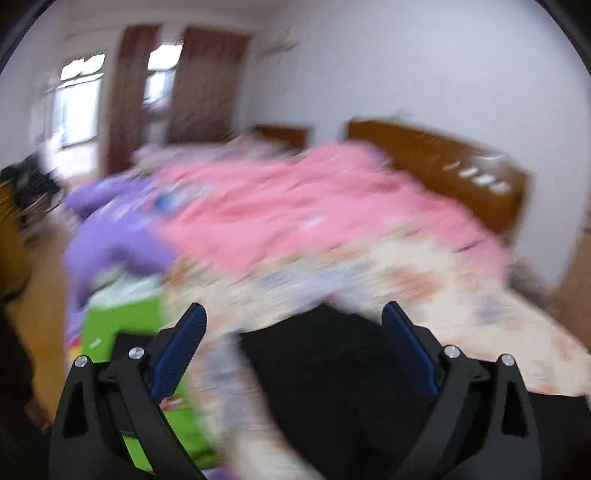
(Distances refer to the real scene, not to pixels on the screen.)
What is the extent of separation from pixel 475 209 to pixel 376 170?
778 mm

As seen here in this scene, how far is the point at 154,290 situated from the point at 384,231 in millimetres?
607

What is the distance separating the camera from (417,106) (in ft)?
4.85

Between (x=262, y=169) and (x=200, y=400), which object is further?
(x=262, y=169)

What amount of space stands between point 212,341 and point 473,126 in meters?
2.00

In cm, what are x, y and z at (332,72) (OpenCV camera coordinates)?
(41.9, -192.6, 201.4)

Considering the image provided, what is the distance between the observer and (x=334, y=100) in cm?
211.9

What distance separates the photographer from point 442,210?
3.707ft

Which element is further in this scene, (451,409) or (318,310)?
(318,310)

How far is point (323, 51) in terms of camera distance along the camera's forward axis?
198.1 centimetres

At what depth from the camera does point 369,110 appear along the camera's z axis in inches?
72.86

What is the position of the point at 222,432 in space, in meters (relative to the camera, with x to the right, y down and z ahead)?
(-0.069, 0.180, 0.154)

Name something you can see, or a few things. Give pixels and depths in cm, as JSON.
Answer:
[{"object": "purple cover", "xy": [111, 236], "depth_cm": 34.8}, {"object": "pants", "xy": [332, 373], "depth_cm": 19.6}, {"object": "pink duvet", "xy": [303, 214], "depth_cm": 67.7}, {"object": "wooden headboard", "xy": [462, 177], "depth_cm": 127.0}, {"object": "green cartoon cloth", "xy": [122, 321], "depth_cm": 25.7}]

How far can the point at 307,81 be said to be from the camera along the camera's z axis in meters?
2.32

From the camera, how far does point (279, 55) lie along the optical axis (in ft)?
8.30

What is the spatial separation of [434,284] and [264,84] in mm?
3756

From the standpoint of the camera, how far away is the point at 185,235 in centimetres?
44.7
